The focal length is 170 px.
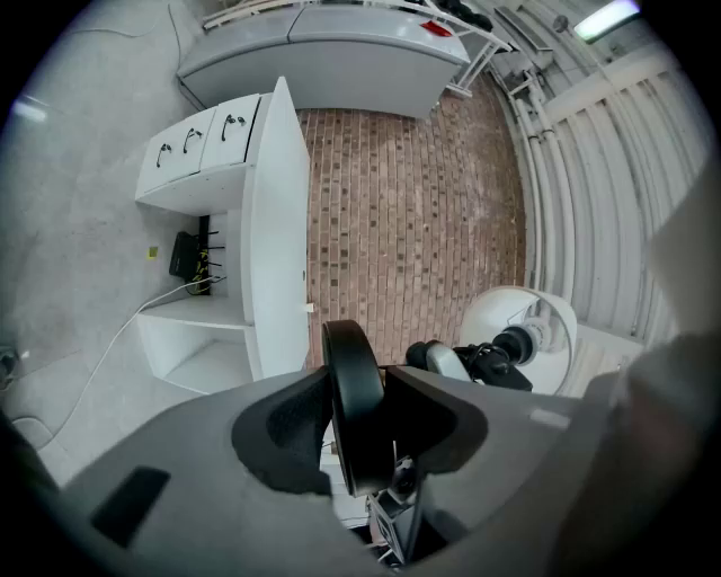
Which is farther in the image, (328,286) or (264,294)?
(328,286)

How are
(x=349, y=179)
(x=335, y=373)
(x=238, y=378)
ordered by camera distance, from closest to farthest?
(x=335, y=373) < (x=238, y=378) < (x=349, y=179)

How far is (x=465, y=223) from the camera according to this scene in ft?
3.503

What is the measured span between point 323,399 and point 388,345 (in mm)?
1106

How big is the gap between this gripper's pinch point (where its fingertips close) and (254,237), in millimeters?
452

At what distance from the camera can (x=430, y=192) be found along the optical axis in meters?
1.014

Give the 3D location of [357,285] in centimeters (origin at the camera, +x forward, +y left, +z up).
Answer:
(104.7, 1.9, -0.5)

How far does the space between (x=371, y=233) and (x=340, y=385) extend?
0.997 meters

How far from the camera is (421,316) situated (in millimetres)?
1121

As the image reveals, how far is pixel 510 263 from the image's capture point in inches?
45.53

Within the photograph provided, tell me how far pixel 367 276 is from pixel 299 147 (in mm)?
810

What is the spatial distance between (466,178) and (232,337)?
1.951m

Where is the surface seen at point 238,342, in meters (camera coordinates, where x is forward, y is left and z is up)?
(0.892, 0.761, -0.357)

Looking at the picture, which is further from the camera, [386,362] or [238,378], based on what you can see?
[386,362]

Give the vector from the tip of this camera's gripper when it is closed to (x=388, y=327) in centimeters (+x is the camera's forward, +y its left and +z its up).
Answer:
(99.4, -17.4, -23.1)

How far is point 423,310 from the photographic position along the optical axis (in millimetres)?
1116

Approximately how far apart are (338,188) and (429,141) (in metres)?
0.779

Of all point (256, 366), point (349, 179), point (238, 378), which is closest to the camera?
point (256, 366)

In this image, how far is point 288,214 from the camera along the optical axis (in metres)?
0.660

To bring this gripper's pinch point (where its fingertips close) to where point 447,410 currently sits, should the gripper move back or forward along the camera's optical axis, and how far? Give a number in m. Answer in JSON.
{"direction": "back", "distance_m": 0.055}

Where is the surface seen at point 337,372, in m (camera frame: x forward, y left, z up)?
(0.096, 0.014, -0.053)

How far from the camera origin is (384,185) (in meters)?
0.980

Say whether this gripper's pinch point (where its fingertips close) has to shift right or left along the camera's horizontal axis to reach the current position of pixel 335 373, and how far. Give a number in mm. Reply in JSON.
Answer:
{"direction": "left", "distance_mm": 24}

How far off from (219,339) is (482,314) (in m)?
1.302

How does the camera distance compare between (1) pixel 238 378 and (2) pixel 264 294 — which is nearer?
(2) pixel 264 294

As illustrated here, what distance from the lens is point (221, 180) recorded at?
0.462 meters

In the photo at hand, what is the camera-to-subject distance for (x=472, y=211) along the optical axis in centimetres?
106.1
